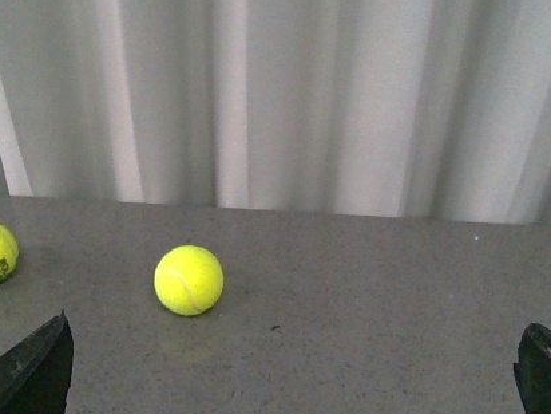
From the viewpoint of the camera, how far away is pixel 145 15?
593mm

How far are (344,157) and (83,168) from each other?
35.5 cm

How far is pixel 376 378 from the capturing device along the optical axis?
0.460 meters

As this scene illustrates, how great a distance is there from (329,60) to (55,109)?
35.2 centimetres

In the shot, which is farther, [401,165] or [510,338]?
[401,165]

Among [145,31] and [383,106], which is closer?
[145,31]

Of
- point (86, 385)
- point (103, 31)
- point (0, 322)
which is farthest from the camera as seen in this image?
point (103, 31)

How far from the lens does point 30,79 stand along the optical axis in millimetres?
633

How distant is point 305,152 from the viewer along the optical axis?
70.7cm

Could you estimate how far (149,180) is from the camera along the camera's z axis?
69.6 centimetres

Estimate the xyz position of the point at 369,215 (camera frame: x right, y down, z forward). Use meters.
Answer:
(0.125, 0.011, 0.725)

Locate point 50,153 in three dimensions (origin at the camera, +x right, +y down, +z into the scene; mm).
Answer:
(-301, -71, 693)

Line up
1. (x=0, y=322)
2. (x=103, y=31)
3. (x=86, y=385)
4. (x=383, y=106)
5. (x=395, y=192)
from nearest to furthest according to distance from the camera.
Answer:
(x=86, y=385) → (x=0, y=322) → (x=103, y=31) → (x=383, y=106) → (x=395, y=192)

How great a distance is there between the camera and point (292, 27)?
61.4cm

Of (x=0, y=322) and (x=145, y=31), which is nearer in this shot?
(x=0, y=322)

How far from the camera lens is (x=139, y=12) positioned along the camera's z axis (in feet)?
1.929

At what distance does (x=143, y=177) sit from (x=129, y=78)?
0.441ft

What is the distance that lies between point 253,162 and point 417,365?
1.052 feet

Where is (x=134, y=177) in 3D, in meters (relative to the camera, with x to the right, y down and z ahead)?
(-0.187, -0.039, 0.697)

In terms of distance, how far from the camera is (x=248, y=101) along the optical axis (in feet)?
2.079

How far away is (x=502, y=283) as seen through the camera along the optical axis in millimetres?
596

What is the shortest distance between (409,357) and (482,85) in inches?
13.95

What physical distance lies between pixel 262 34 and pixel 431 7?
182mm
